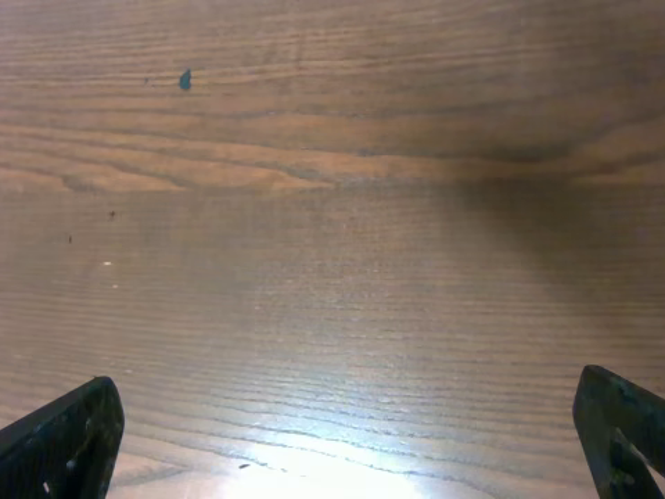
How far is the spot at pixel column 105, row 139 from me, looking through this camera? Approximately 33 cm.
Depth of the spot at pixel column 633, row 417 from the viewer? Approximately 8 cm.
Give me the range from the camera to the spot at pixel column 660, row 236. Approximately 24 cm.
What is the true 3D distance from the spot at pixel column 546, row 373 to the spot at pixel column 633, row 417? Approximately 19 cm.
